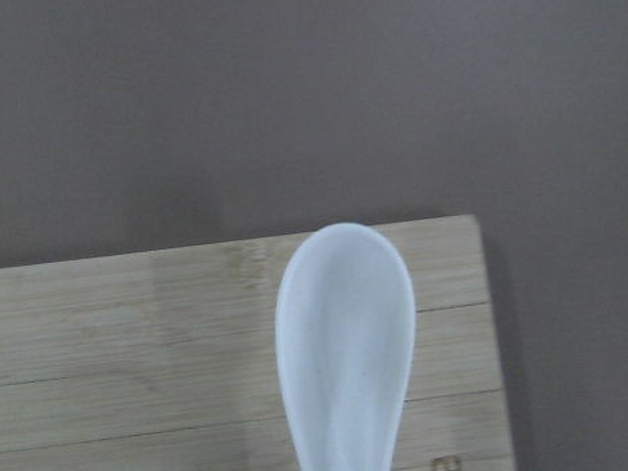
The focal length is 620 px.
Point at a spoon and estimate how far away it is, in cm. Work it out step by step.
Position in the image: (346, 310)
Endpoints: (282, 391), (405, 391)
Span in the image = 405 - 282 = 123 px
True span ~ 3.4 cm
Depth = focal length * true span / span in the image = 620 * 3.4 / 123 = 17.1 cm
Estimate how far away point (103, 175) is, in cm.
25.0
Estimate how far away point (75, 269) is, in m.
0.227
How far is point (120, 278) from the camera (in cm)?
22.7
